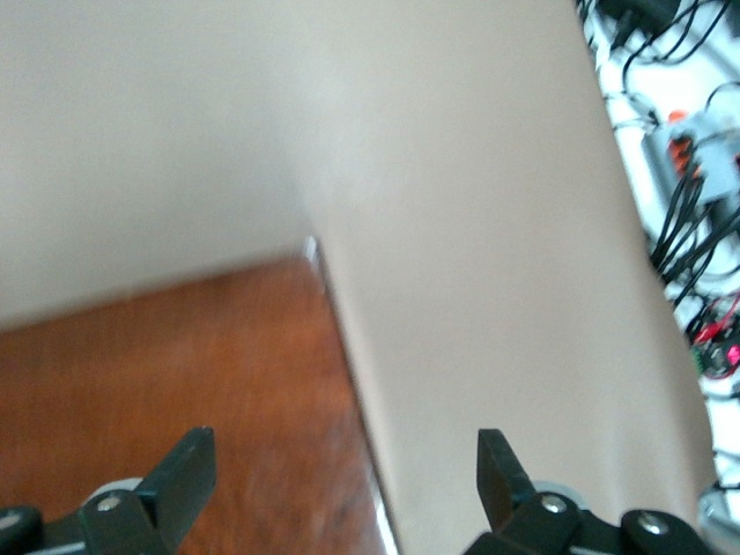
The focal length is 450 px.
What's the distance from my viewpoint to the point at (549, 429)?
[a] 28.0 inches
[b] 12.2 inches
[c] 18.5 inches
c
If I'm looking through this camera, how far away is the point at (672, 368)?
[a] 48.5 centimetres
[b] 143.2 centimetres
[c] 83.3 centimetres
a
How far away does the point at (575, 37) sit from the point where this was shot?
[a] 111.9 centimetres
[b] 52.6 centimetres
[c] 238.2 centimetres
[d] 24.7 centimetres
b
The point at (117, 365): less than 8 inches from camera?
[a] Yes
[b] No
b
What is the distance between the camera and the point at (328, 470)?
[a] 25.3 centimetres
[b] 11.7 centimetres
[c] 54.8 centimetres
a
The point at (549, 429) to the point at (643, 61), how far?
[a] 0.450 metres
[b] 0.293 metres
a
